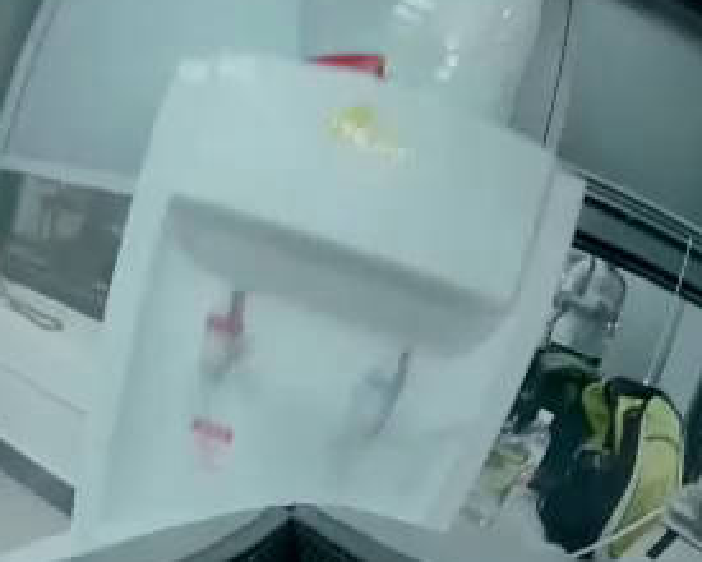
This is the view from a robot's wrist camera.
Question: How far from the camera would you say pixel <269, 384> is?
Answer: 28.8 centimetres

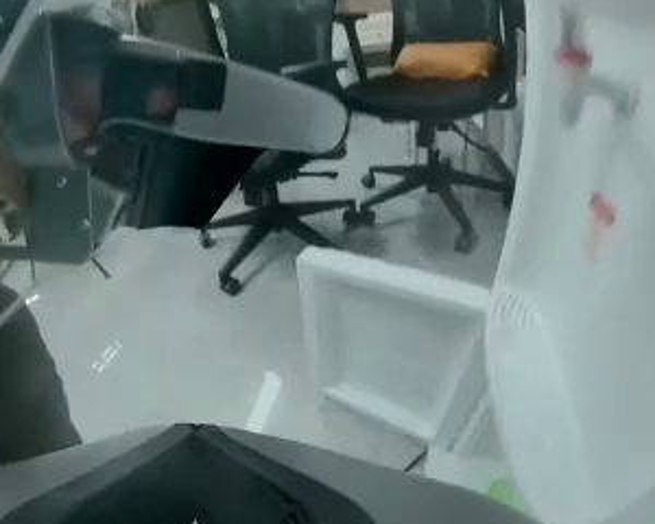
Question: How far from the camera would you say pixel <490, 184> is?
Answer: 138.1 centimetres

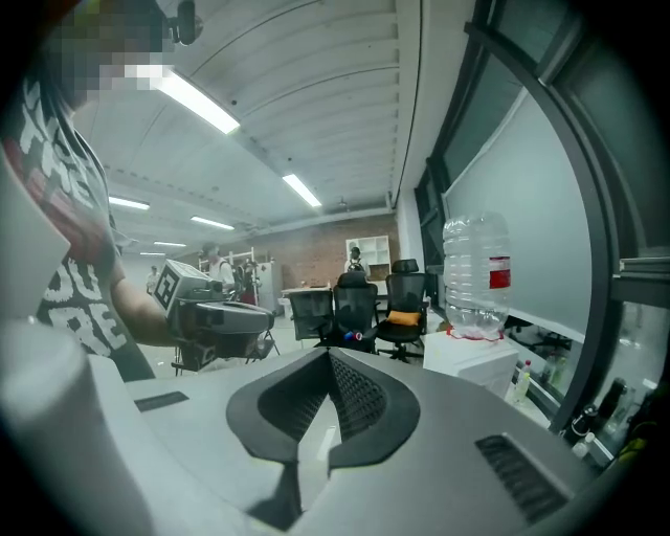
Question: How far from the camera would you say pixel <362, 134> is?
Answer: 171.0 centimetres

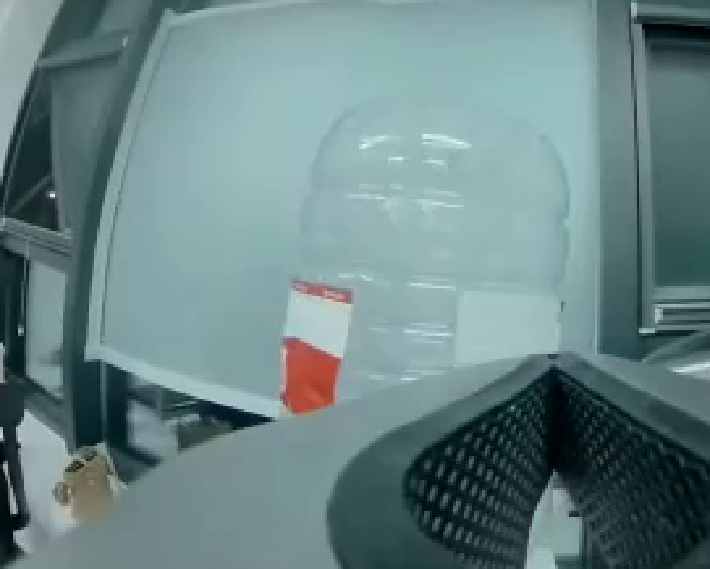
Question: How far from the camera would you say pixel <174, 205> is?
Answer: 141.2 centimetres

